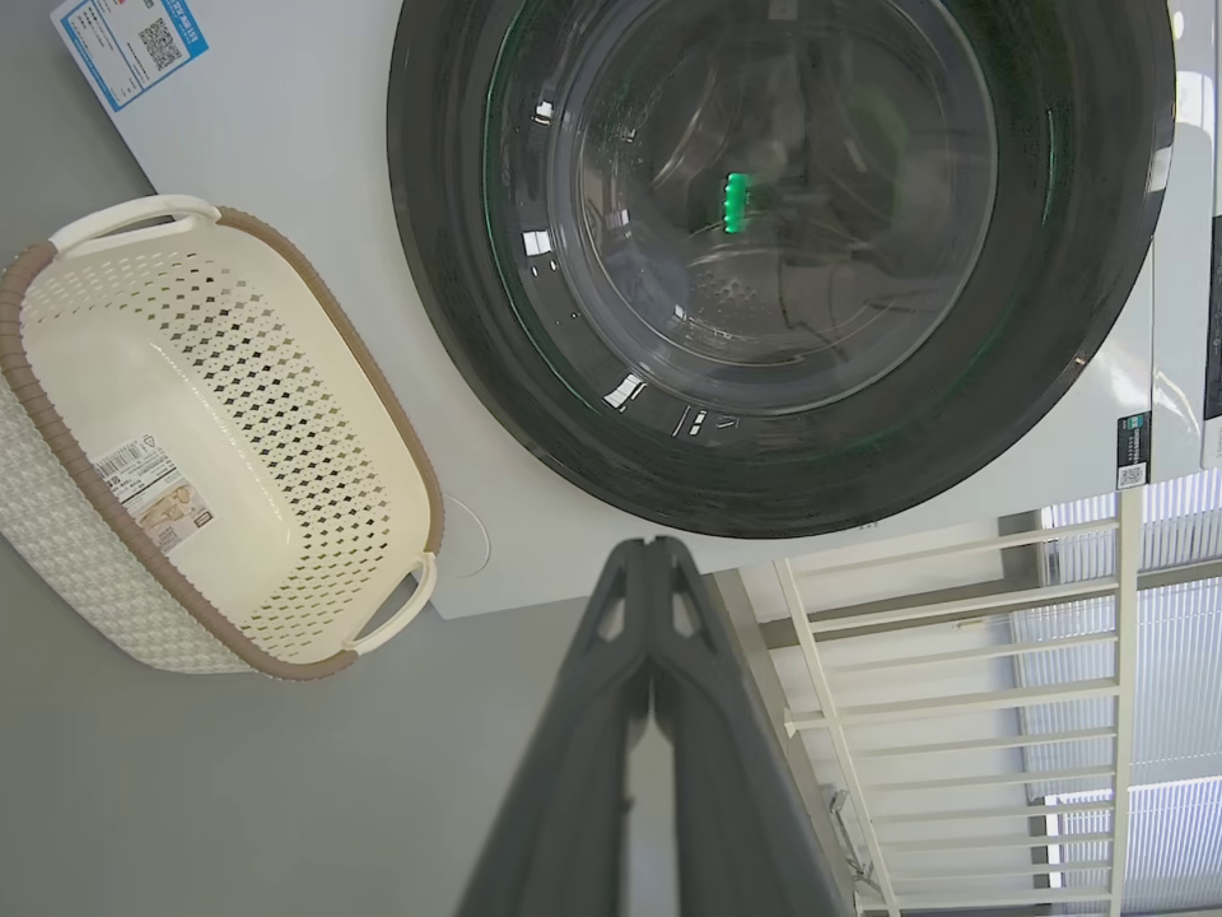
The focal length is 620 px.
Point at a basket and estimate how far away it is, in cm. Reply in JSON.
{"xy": [173, 434], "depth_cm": 43.9}
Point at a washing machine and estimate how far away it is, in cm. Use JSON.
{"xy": [817, 275], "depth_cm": 43.4}
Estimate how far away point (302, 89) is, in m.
0.396
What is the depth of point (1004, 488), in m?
0.464
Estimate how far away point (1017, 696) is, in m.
1.634
